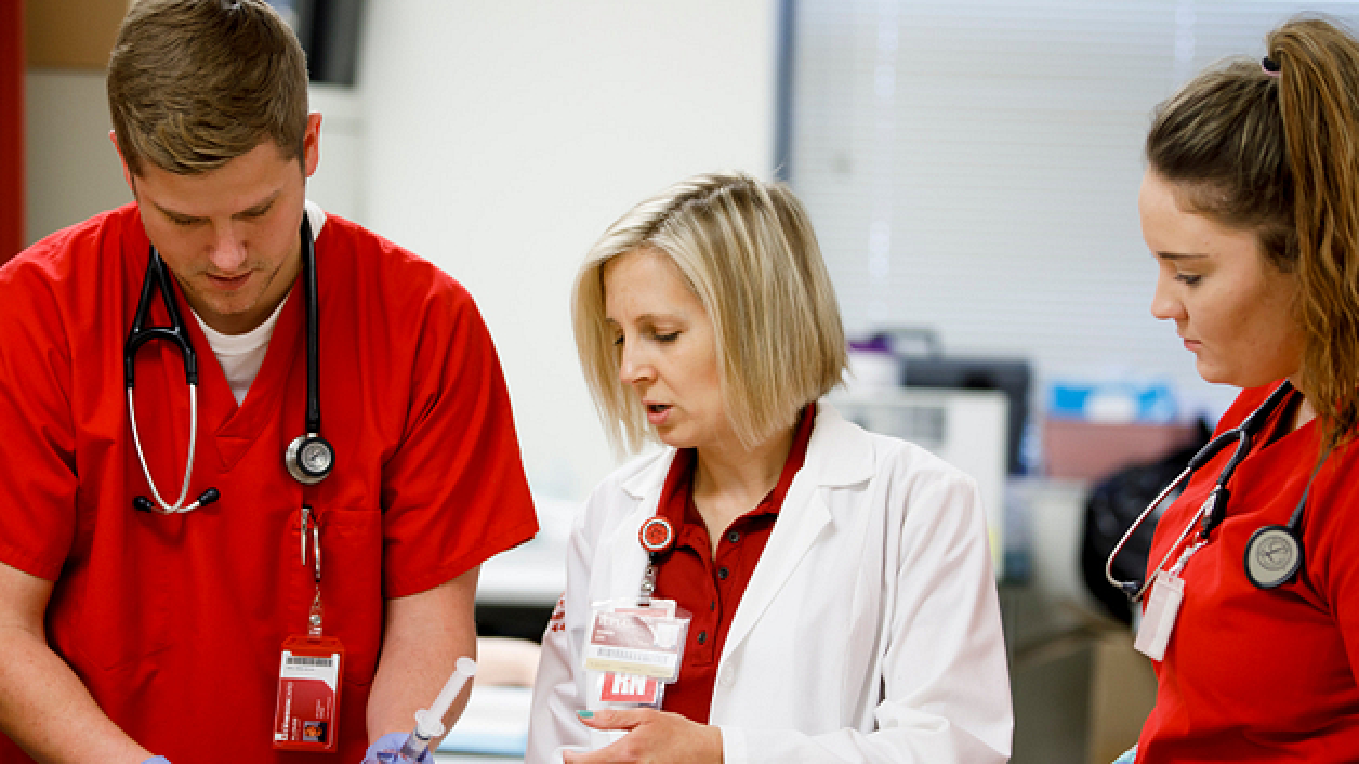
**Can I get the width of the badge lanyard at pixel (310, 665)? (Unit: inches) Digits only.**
2.0

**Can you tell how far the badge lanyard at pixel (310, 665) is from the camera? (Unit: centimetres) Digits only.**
171.9

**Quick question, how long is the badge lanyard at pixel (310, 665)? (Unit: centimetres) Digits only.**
19.7

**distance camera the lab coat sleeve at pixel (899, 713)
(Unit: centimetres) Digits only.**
159.3

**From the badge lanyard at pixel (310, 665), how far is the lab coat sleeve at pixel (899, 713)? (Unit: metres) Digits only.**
0.488

